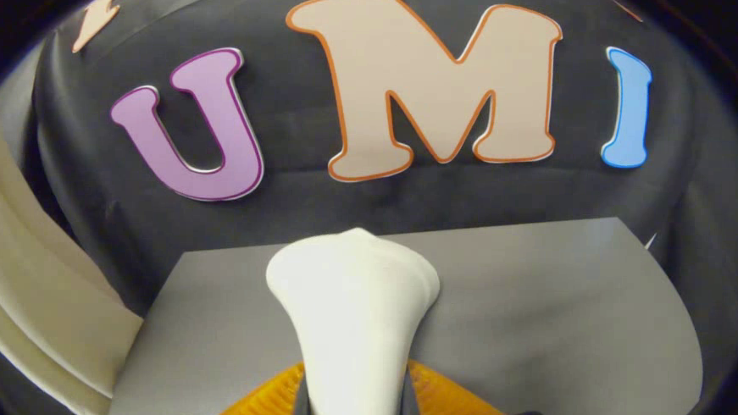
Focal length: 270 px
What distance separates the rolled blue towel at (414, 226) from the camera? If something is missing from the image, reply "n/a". n/a
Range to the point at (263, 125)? 0.364 meters
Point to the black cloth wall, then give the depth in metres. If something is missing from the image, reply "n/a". (356, 199), 0.444 meters
